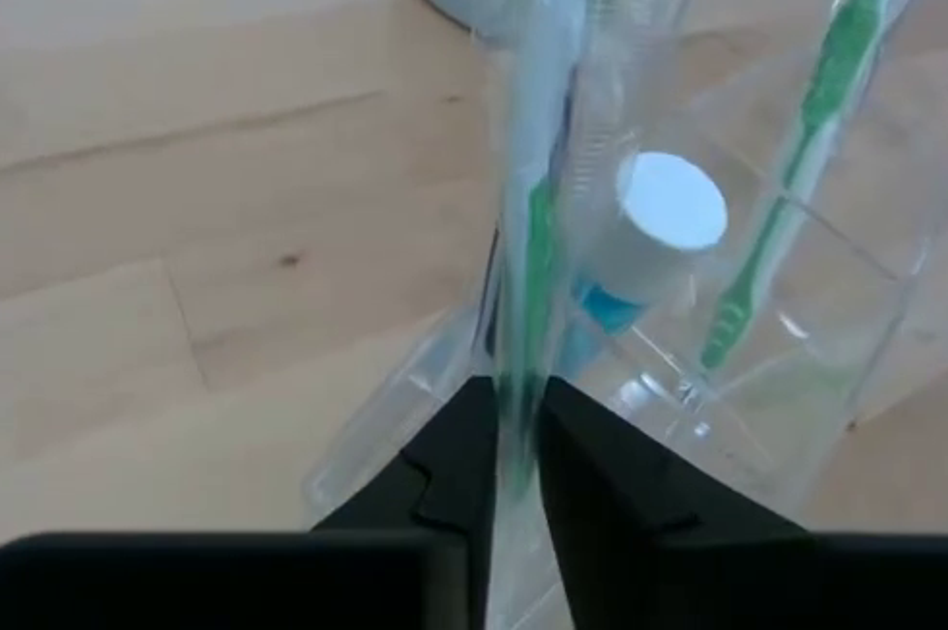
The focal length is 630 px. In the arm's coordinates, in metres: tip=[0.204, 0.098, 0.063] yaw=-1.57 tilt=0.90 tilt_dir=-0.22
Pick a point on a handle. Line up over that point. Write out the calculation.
Handle: pixel (519, 389)
Where the gripper would land: (414, 490)
Gap right in the picture ~ -0.002 m
Gap up in the picture ~ -0.002 m
Picture right, in the arm's axes = (cos(yaw), sin(yaw)) = (cos(-1.57), sin(-1.57)) = (0.001, -1.000)
Picture up, in the arm's axes = (-sin(yaw), cos(yaw)) = (1.000, 0.001)
Move = gap right * picture right + gap up * picture up = -0.002 * (0.001, -1.000) + (-0.002) * (1.000, 0.001) = (-0.002, 0.002) m
Goal = tip + move = (0.204, 0.098) + (-0.002, 0.002) = (0.202, 0.100) m
Length of the move = sqrt((-0.002)**2 + 0.002**2) = 0.003 m
Lined up before the move (within 0.02 m)? 0.003 < 0.02, so yes
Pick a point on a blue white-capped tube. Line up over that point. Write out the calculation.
Blue white-capped tube: pixel (660, 225)
Where the gripper would land: (414, 490)
Gap right in the picture ~ 0.022 m
Gap up in the picture ~ 0.027 m
Picture right, in the arm's axes = (cos(yaw), sin(yaw)) = (cos(-1.57), sin(-1.57)) = (0.001, -1.000)
Picture up, in the arm's axes = (-sin(yaw), cos(yaw)) = (1.000, 0.001)
Move = gap right * picture right + gap up * picture up = 0.022 * (0.001, -1.000) + 0.027 * (1.000, 0.001) = (0.027, -0.022) m
Goal = tip + move = (0.204, 0.098) + (0.027, -0.022) = (0.231, 0.076) m
Length of the move = sqrt(0.027**2 + (-0.022)**2) = 0.035 m
Lined up before the move (within 0.02 m)? 0.035 >= 0.02, so no
